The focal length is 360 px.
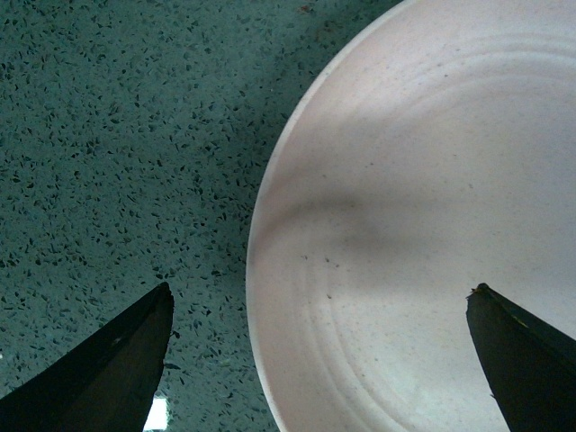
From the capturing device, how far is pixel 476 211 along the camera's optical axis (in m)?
0.145

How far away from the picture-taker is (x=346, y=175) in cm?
14.4

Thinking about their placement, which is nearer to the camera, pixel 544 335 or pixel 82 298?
pixel 544 335

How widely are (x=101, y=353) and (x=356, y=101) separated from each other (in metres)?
0.118

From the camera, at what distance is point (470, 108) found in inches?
5.77

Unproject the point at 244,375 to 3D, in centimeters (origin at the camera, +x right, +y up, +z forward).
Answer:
(-1.7, -6.1, 14.2)

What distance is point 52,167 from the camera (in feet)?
0.464

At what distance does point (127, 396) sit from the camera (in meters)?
0.076

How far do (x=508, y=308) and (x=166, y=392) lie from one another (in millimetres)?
124

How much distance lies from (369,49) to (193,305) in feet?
0.379

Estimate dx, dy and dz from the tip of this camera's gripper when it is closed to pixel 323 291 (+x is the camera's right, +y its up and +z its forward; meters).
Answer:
(0.005, -0.006, 0.041)

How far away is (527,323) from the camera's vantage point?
8.1cm

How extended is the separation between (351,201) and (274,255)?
0.126 ft

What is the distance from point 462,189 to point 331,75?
7.2 cm

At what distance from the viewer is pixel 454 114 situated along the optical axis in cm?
14.6

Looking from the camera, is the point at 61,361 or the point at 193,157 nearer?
the point at 61,361

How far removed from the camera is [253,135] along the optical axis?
14.4 centimetres

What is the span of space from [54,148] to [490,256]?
7.11 inches

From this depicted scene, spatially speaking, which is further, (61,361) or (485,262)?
(485,262)

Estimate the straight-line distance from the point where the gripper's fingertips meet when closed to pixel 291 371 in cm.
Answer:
4.2

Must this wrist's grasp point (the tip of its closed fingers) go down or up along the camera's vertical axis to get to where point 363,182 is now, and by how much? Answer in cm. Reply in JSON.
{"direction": "up", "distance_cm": 3.7}

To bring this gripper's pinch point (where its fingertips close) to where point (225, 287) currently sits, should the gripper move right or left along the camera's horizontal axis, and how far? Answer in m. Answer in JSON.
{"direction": "left", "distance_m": 0.034}

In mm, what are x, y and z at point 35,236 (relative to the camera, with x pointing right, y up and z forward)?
(-100, -6, 141)

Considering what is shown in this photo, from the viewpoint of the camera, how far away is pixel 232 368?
142mm

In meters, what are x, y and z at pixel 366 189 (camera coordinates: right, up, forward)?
(0.032, 0.013, 0.144)
